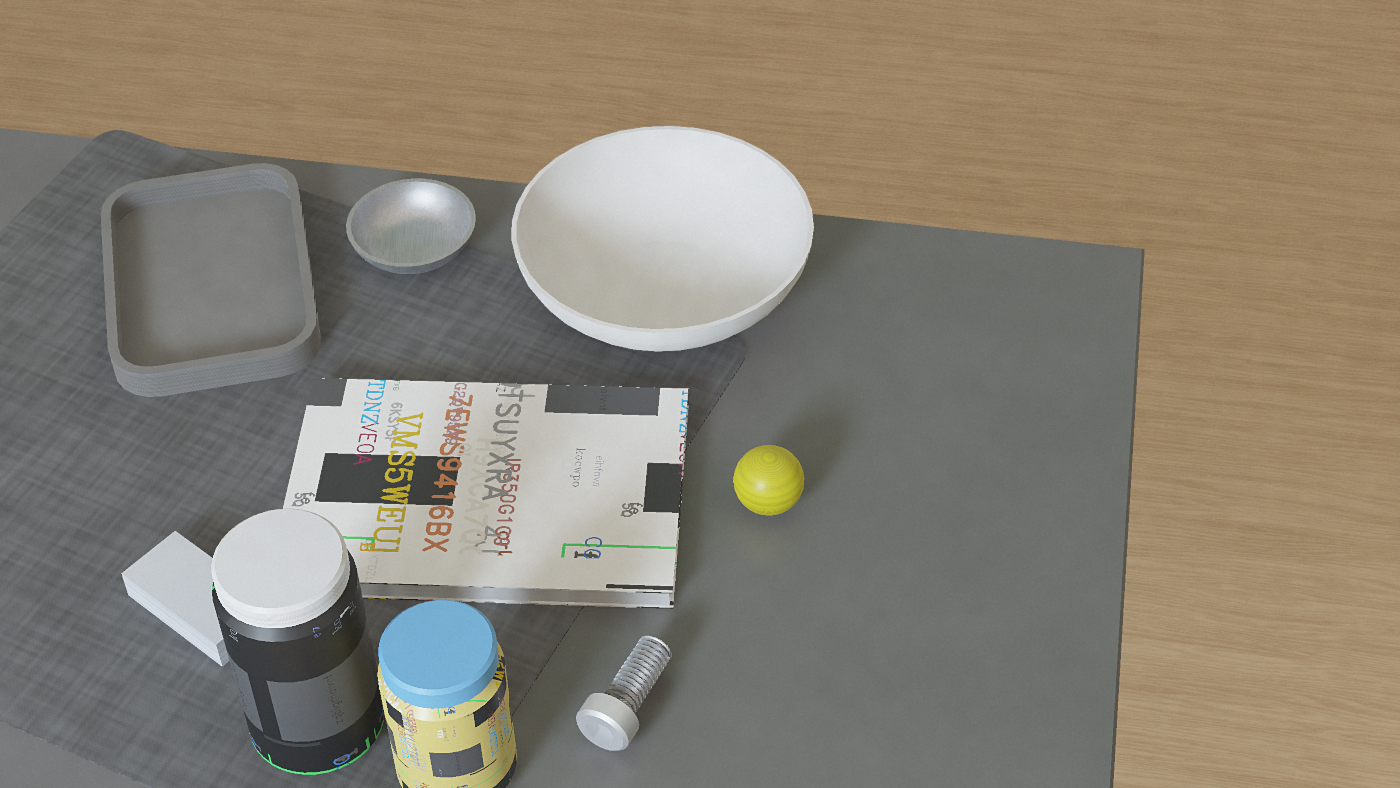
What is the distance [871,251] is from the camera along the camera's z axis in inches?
56.70

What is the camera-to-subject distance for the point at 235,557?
1.10 m

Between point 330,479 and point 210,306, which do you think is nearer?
point 330,479

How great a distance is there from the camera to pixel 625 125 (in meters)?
2.51

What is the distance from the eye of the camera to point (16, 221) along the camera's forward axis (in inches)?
57.84

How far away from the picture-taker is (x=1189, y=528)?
6.911 feet

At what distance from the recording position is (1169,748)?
194.3 centimetres

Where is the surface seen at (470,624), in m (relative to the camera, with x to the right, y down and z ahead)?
(-0.112, 0.112, 1.111)

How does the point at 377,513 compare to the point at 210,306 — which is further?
the point at 210,306

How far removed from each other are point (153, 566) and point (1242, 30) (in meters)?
1.71

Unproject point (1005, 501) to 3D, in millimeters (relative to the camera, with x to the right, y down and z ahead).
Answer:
(174, 61, 1299)

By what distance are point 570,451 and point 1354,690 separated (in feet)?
3.14

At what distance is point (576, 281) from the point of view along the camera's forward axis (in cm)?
141.3

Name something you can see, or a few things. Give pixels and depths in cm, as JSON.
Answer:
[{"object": "ball", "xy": [768, 480], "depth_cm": 126.6}, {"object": "jar", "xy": [446, 698], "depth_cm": 108.8}]

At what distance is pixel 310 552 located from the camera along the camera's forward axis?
3.608ft

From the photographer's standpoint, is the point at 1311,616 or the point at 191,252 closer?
the point at 191,252

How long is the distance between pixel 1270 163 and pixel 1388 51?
0.25 m

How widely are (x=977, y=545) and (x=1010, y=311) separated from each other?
0.616 ft
